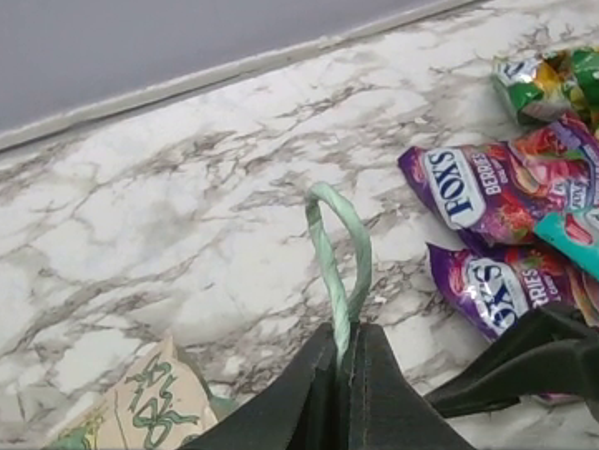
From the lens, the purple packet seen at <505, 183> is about 47 cm away.
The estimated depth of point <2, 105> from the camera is 64 cm.
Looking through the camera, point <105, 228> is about 54 cm away.
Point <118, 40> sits 64 cm from the camera.
